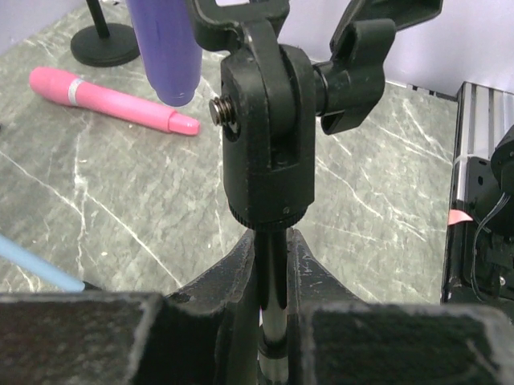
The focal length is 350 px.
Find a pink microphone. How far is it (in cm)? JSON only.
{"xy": [57, 84], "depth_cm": 45.2}
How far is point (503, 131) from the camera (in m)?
0.54
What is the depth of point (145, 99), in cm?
50.5
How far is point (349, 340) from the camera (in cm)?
3.2
